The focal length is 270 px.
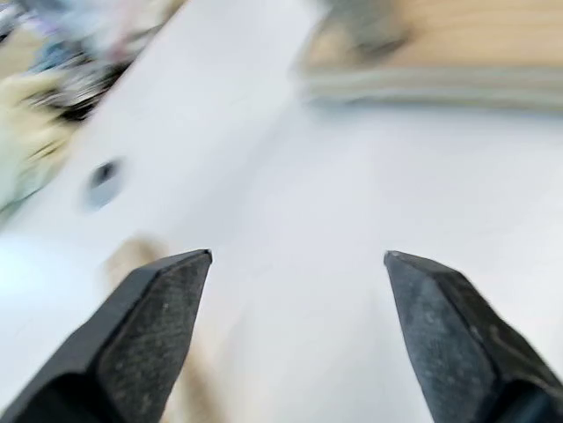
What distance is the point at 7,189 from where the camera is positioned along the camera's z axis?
32.9 cm

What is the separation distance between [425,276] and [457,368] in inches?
0.85

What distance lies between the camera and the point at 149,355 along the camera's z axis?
2.44 inches

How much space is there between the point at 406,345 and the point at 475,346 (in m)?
0.028

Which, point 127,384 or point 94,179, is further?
point 94,179

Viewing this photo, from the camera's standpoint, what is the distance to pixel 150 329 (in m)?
0.063

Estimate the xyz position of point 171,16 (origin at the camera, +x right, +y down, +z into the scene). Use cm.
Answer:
(-18.2, -33.4, 41.2)

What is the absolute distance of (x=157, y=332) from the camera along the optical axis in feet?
0.213

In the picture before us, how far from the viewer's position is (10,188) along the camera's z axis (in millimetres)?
329

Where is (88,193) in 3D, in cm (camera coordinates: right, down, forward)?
(-21.2, -4.0, 28.1)

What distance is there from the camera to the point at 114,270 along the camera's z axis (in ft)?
0.656

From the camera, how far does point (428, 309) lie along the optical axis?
0.224 ft

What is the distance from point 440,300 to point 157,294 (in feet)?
0.224

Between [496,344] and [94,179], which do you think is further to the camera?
[94,179]

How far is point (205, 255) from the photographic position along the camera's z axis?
9.5cm

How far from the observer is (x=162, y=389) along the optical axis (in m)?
0.067

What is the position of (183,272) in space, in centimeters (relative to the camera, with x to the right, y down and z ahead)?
(-3.1, 1.2, 7.8)

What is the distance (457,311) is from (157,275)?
71mm

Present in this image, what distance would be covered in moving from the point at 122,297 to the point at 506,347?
82 mm
